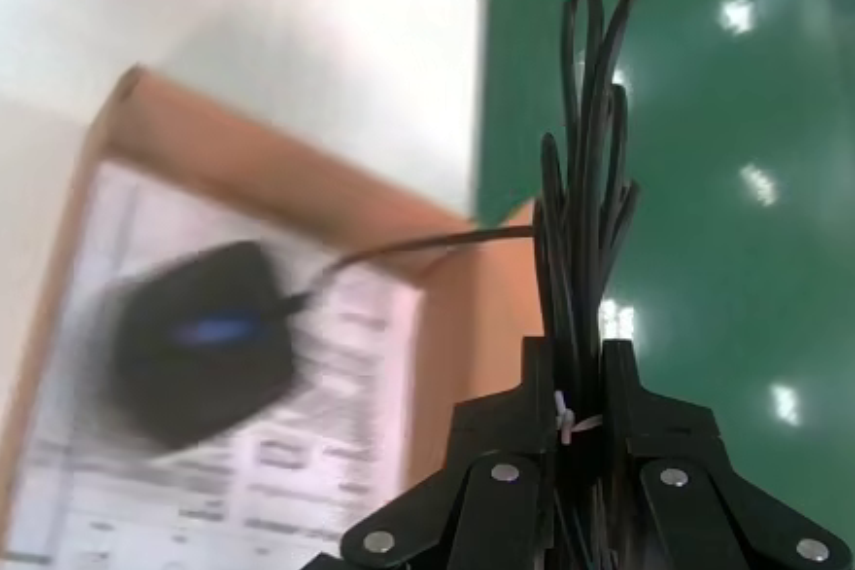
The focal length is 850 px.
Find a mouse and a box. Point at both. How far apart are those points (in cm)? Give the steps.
Mouse: pixel (201, 355), depth ≈ 35.0 cm
Box: pixel (162, 131), depth ≈ 34.0 cm
Gap across the image ≈ 9.1 cm
Depth gap = 35.0 − 34.0 = 1.0 cm
Straight-line distance = √(gap across the image² + depth gap²) = √(9.1² + 1.0²) = 9.2 cm
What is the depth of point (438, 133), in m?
0.48
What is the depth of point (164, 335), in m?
0.34
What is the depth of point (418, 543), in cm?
10.2
